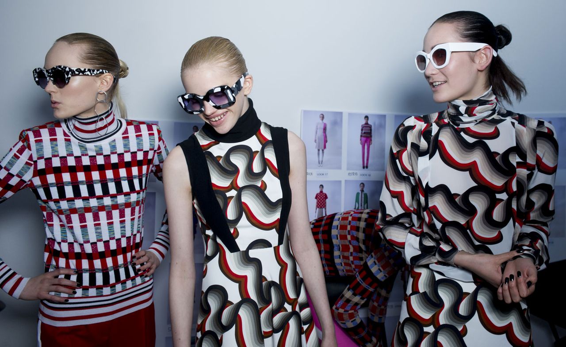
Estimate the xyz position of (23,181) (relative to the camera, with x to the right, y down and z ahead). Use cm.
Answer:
(-97, 3, 153)

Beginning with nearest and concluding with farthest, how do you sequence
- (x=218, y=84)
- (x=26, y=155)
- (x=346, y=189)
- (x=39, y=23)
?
(x=218, y=84) < (x=26, y=155) < (x=39, y=23) < (x=346, y=189)

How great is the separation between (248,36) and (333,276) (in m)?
1.43

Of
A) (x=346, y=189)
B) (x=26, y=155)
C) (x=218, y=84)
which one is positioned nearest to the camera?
(x=218, y=84)

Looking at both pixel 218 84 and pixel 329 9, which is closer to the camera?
pixel 218 84

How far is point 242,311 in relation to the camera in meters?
1.29

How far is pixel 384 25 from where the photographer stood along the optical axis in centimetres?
253

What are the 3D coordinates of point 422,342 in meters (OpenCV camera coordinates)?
(0.47, 0.56, 1.36)

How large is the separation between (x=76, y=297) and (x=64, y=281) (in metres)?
0.08

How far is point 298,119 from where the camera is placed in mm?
2461

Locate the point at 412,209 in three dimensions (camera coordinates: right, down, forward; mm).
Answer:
(472, 132, 1493)

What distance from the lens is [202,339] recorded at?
1.31 meters

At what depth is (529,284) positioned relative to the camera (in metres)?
1.19

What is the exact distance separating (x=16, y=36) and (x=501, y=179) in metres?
2.33

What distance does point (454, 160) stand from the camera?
1.42m

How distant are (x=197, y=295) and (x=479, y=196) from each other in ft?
5.40

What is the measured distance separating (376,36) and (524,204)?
150cm

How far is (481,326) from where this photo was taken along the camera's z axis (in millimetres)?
1328

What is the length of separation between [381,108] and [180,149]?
5.23ft

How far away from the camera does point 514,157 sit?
4.55 feet

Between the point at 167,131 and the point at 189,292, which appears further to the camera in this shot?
the point at 167,131

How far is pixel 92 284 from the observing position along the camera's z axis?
5.15 feet

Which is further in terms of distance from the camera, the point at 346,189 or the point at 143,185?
the point at 346,189
